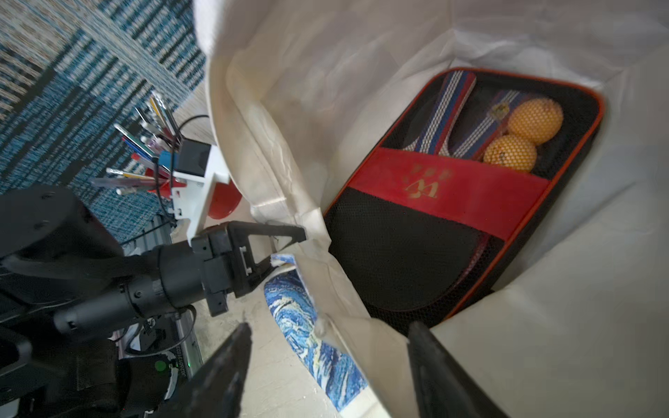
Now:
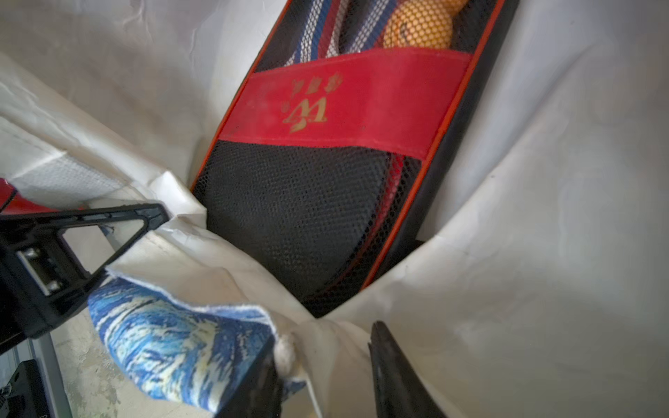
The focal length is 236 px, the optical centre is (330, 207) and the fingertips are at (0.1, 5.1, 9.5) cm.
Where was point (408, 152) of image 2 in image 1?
[495, 234]
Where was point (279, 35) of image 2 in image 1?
[402, 124]
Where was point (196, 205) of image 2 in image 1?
[325, 235]
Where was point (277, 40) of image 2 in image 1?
[400, 127]
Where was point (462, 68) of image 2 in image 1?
[541, 189]
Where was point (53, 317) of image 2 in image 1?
[246, 288]
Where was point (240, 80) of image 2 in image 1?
[369, 148]
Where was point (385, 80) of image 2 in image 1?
[484, 184]
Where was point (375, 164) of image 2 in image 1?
[470, 236]
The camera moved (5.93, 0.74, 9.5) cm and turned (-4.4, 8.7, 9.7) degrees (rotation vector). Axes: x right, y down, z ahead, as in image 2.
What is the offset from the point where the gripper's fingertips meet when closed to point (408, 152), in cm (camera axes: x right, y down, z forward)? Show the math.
Match in image 1: (495, 234)
Lens distortion: small, but non-square pixels can throw off triangulation
Depth by eye: about 11.3 cm
Right of the camera: about 3.7 cm
Down from the camera: about -2.4 cm
Offset = (right, down, depth) - fingertips = (3.7, -2.4, 11.3) - (0.1, 5.1, 9.5) = (3.6, -7.5, 1.8) cm
Is that point where the fingertips would close? no
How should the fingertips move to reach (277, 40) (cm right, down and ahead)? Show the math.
Match in image 1: (400, 127)
Lens distortion: small
Without the rotation = (400, 127) rotated by (4.4, -8.7, -9.7) degrees = (348, 101)
Disparity in x = 348 - 277 = 71 px
Pixels from centre = 348 - 330 = 18 px
Depth = (focal length * move right - pixels from centre * move ahead) / disparity = (236 * 5.93 - 18 * 9.5) / 71 = (1399.48 - 171) / 71 = 1228.48 / 71 = 17.3 cm
Right of the camera: about -3.9 cm
Down from the camera: about -11.4 cm
Offset = (right, down, depth) - fingertips = (-3.9, -11.4, 17.3) - (0.1, 5.1, 9.5) = (-4.0, -16.5, 7.8) cm
Is that point where the fingertips would close? no
